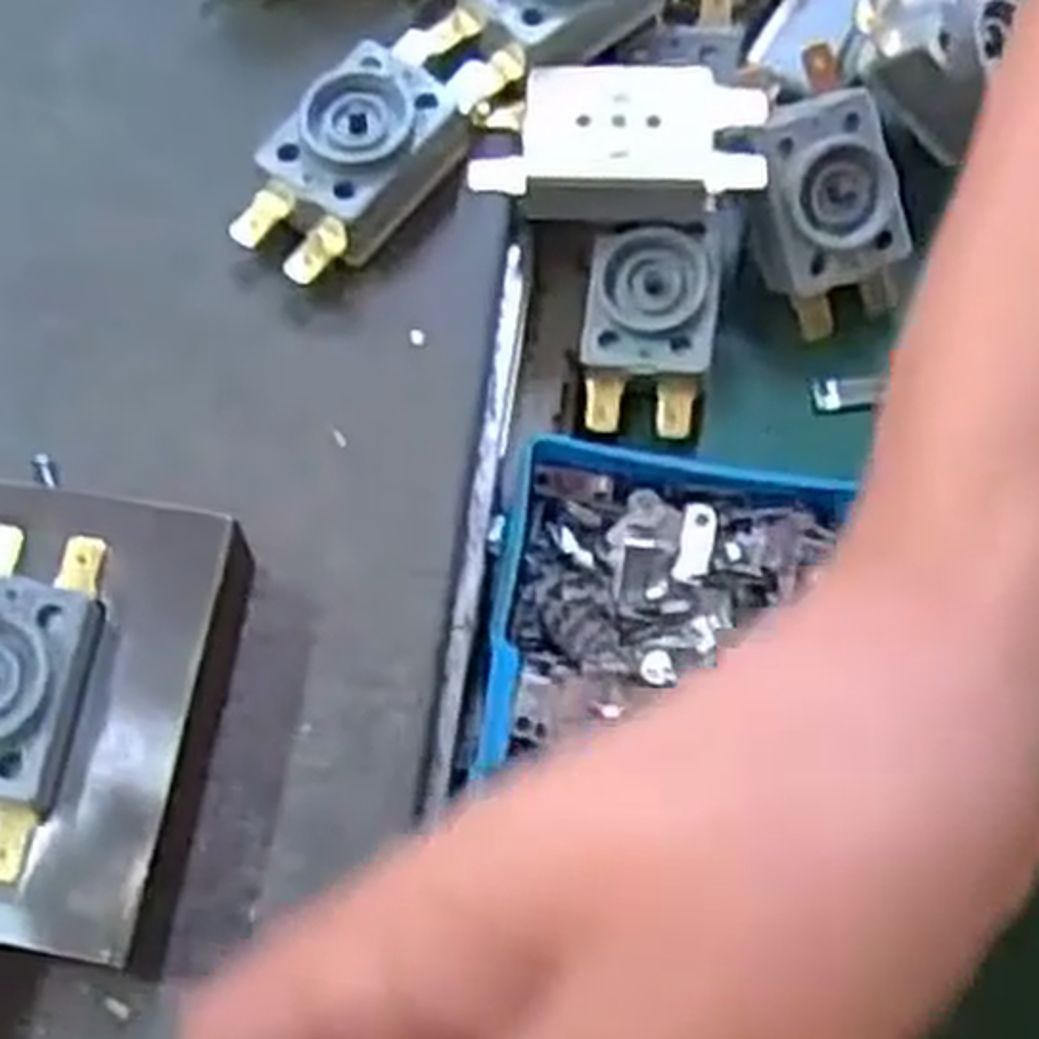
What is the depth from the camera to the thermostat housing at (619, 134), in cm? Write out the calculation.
Edge pixels: (467, 166), (767, 172)
Real span across the line of sight ≈ 6.2 cm
Apparent span = √((767 - 467)² + (172 - 166)²) = 300 px
Focal length ≈ 1490 px
Depth = focal length × real span / apparent span = 1490 × 6.2 / 300 = 30.8 cm
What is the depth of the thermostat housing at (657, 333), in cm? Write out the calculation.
Edge pixels: (645, 225), (615, 435)
Real span across the line of sight ≈ 4.6 cm
Apparent span = √((645 - 615)² + (435 - 225)²) = 212 px
Depth = focal length × real span / apparent span = 1490 × 4.6 / 212 = 32.3 cm
